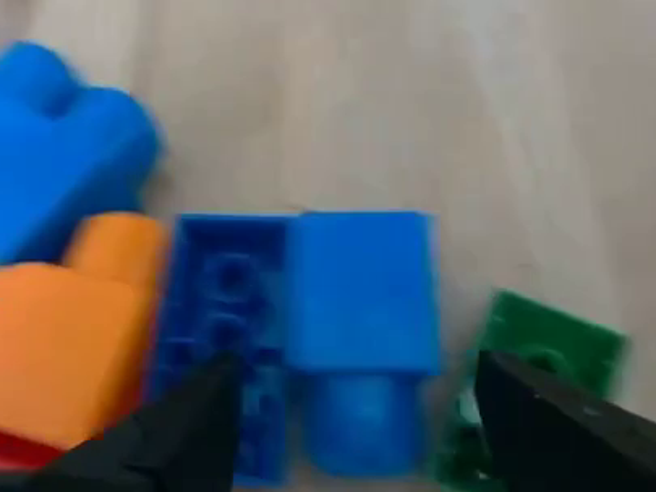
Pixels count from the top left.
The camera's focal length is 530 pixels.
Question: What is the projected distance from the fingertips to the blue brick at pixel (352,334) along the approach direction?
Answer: About 5 mm

